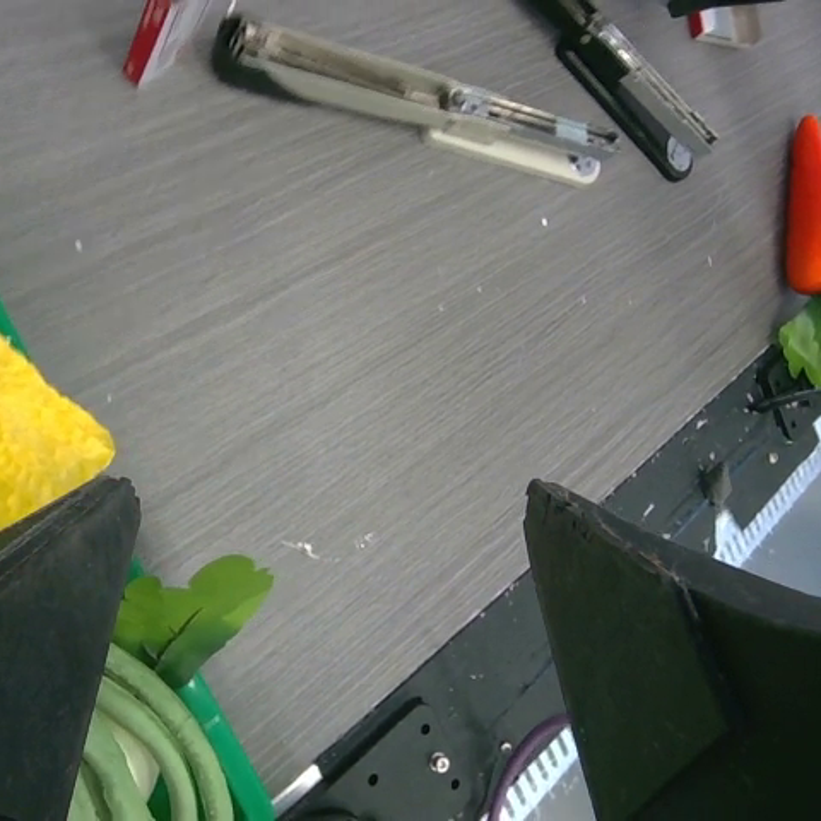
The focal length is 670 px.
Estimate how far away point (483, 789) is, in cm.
39.7
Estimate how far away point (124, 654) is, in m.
0.24
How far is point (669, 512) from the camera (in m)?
0.50
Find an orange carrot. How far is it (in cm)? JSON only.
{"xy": [815, 206], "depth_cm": 59.2}
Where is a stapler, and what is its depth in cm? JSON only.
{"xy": [267, 59], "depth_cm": 34.1}
